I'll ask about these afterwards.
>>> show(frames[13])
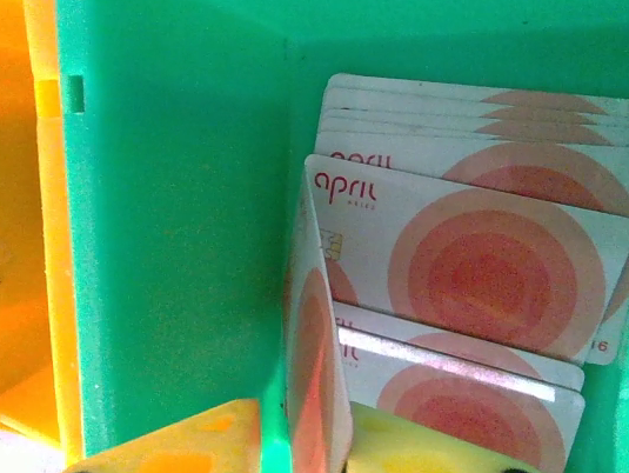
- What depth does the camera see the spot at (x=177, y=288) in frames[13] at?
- 11.0 cm
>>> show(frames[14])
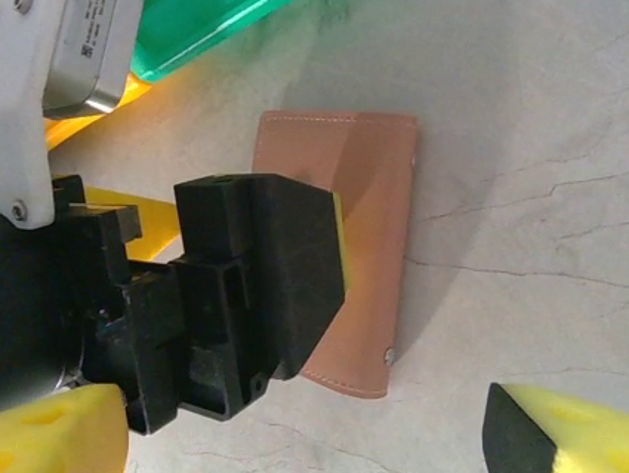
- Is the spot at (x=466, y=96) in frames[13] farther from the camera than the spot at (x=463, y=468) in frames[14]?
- no
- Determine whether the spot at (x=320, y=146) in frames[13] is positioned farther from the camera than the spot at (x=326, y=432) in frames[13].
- yes
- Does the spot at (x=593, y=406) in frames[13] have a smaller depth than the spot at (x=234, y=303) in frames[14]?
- yes
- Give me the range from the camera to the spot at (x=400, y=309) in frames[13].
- 13.8 cm
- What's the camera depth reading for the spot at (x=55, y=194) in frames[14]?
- 16.3 cm
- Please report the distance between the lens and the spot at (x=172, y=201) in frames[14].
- 30.7 cm
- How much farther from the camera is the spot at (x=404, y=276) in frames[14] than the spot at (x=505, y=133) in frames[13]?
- 10.9 cm
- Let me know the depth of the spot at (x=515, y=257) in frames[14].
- 20.4 cm
